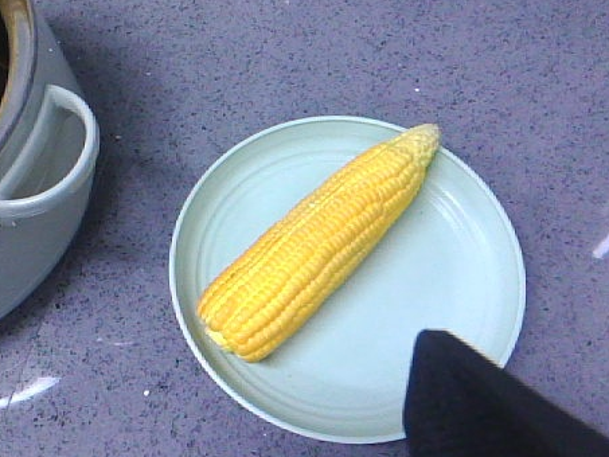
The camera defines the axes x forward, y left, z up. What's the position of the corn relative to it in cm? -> 35.2, -3.2, -4.4
